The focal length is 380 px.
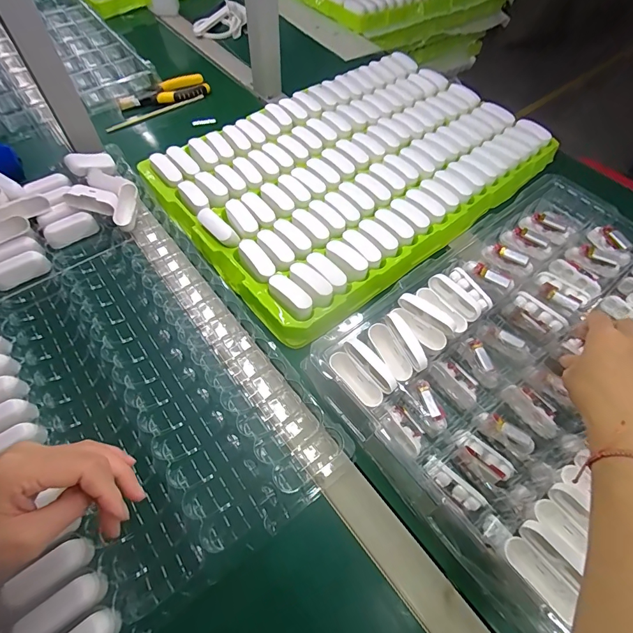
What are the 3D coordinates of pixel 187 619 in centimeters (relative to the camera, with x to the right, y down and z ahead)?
(-13.6, 31.8, 39.7)

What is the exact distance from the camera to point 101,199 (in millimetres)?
507

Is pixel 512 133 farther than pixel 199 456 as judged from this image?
Yes

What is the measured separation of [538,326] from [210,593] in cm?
46.8

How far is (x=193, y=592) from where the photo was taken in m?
0.318

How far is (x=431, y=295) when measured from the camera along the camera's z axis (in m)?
0.434

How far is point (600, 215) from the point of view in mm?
503

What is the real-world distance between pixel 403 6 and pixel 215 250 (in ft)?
2.731

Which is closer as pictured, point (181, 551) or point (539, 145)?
point (181, 551)

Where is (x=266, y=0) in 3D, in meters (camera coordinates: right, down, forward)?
(-0.079, -0.499, 0.599)

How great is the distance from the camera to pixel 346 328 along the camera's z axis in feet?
1.299

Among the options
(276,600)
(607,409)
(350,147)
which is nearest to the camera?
(607,409)

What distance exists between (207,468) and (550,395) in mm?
375

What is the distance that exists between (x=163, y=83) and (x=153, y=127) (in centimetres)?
8.0

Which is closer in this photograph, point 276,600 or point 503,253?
point 276,600

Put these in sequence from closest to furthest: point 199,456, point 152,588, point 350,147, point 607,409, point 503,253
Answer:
point 607,409, point 152,588, point 199,456, point 503,253, point 350,147

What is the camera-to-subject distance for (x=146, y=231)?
53.1cm

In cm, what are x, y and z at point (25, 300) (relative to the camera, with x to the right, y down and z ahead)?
(-35.4, -2.0, 46.1)

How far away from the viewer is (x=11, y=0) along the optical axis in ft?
2.414

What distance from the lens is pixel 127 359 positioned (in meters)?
0.426

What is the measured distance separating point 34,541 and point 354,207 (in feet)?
1.577

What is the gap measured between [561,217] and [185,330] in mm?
533

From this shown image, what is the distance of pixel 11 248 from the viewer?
472mm
